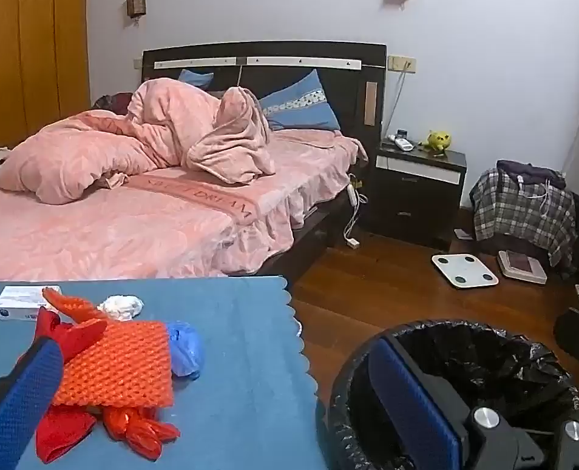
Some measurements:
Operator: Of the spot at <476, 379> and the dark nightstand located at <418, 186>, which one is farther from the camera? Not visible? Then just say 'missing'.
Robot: The dark nightstand located at <418, 186>.
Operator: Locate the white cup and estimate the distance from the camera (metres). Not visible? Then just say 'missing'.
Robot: missing
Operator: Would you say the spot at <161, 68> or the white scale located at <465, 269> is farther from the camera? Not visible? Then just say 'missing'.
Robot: The spot at <161, 68>.
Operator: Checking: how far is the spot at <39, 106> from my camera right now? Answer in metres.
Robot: 2.71 m.
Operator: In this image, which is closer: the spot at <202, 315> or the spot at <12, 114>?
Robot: The spot at <202, 315>.
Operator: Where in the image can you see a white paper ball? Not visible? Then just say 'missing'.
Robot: <122, 307>
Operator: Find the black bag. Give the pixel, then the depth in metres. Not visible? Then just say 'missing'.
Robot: <488, 374>, 0.48 m
